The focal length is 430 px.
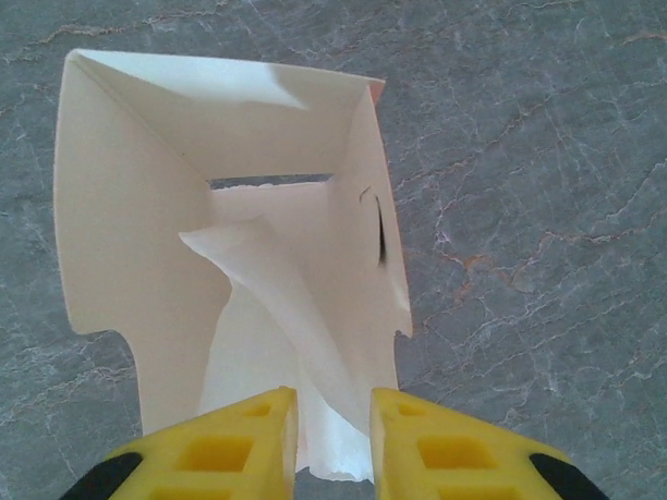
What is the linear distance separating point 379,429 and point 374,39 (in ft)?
0.647

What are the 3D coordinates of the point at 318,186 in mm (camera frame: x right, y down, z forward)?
(-7, -30, 200)

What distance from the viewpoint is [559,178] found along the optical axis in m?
0.238

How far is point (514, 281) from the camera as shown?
0.750ft

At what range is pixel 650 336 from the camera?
0.247m

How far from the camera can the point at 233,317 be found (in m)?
0.191

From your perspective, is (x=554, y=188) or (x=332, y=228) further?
(x=554, y=188)

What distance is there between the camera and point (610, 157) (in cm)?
24.6

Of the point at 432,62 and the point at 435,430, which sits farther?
the point at 432,62

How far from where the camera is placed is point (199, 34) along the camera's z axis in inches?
7.80

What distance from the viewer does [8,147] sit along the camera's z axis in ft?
0.585

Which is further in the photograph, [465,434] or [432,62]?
[432,62]

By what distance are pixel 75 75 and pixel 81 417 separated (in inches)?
6.28

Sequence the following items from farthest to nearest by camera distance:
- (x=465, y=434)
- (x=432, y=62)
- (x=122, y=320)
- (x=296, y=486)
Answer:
(x=432, y=62)
(x=296, y=486)
(x=122, y=320)
(x=465, y=434)

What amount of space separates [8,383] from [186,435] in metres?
0.154

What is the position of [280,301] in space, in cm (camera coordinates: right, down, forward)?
(-2.4, 2.3, 19.1)

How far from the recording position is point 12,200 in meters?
0.178

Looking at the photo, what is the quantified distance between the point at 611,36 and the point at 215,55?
230 mm

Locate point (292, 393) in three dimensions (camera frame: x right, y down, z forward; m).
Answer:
(-0.008, 0.029, 0.086)

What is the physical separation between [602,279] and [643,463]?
108mm

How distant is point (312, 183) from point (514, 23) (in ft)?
0.498

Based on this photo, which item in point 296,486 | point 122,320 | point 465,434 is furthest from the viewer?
point 296,486

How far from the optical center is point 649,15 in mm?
257
